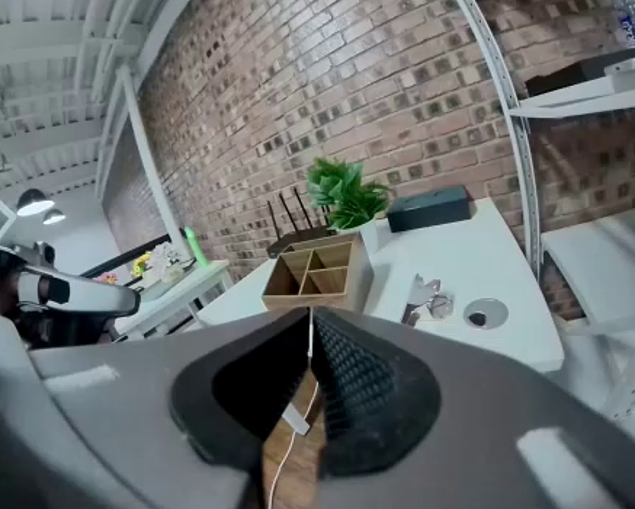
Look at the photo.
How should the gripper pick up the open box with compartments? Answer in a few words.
Pinch one of its thin upright walls.

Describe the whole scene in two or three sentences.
A gripper with dark, textured fingertips faces a white desk in a room with a white beamed ceiling. On the desk are a divided wooden box, a leafy green plant, a black device with several antennas, a dark box and a small shiny metallic item. A brick wall runs behind it, with white shelving on the right and another table holding flowers on the left.

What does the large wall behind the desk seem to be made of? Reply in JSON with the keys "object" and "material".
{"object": "wall", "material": "brick"}

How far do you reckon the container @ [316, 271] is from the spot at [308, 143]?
About 617 millimetres

